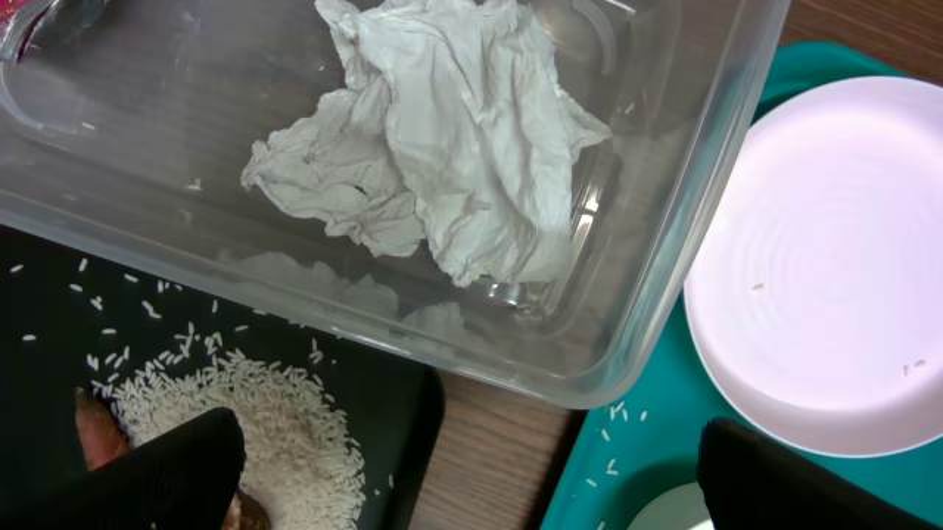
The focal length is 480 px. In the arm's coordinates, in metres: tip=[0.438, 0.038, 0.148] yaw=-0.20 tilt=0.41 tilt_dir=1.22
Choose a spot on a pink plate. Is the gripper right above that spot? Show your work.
Pink plate: at (814, 286)
Spot straight below the gripper: (451, 318)
Offset right in the picture: about 0.192 m
Offset up in the picture: about 0.018 m
Picture right, in the arm's axes = (cos(yaw), sin(yaw)) = (cos(-0.20), sin(-0.20)) = (0.980, -0.199)
Picture up, in the arm's axes = (-sin(yaw), cos(yaw)) = (0.199, 0.980)
Move = offset right * picture right + offset up * picture up = 0.192 * (0.980, -0.199) + 0.018 * (0.199, 0.980) = (0.192, -0.021) m
Goal = tip + move = (0.438, 0.038) + (0.192, -0.021) = (0.630, 0.017) m
Distance to move = sqrt(0.192^2 + (-0.021)^2) = 0.193 m
Lined up (within 0.02 m)? 0.193 >= 0.02, so no
